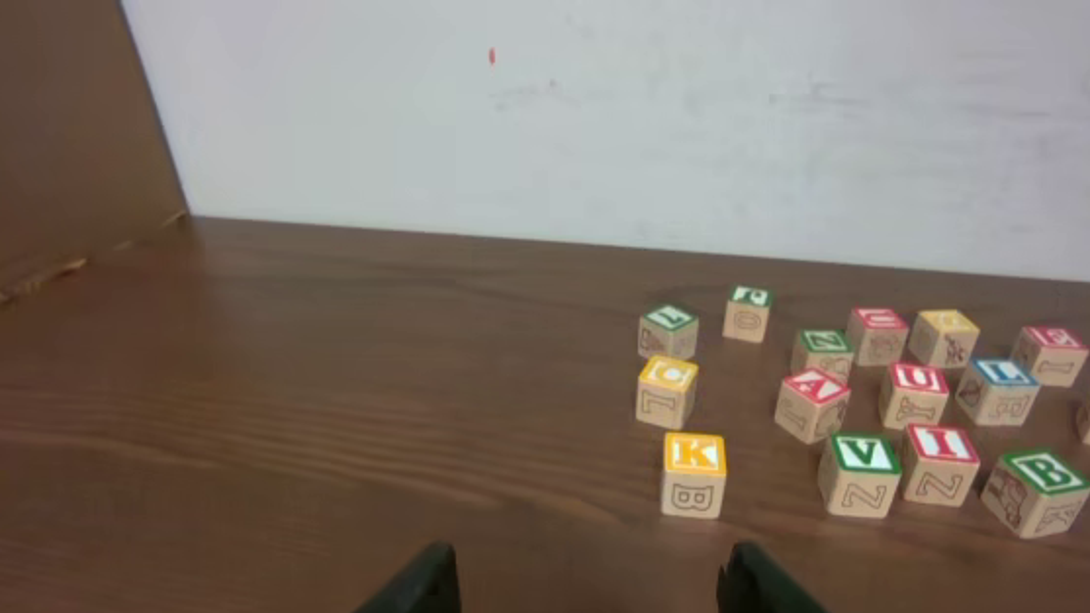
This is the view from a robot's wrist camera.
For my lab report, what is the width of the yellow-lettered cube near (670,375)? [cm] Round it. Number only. 3
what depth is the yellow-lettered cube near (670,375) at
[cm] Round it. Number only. 38
